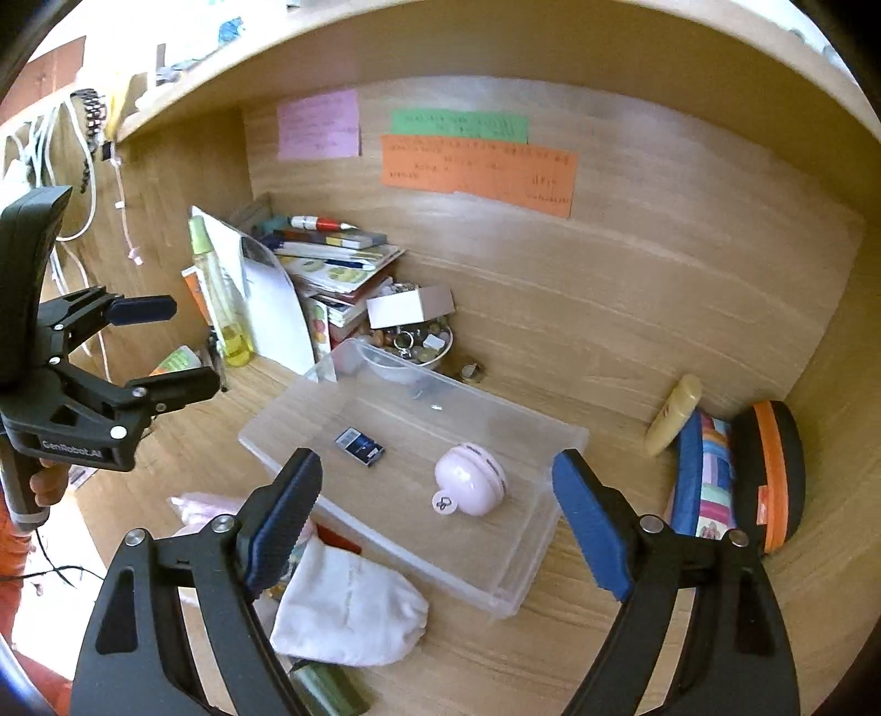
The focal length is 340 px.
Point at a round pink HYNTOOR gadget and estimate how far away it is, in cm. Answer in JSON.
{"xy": [469, 476], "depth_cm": 26.0}
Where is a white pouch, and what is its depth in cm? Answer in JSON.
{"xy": [347, 610], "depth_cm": 17.4}
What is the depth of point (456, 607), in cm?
22.3
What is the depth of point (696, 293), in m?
0.248
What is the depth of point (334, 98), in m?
0.291
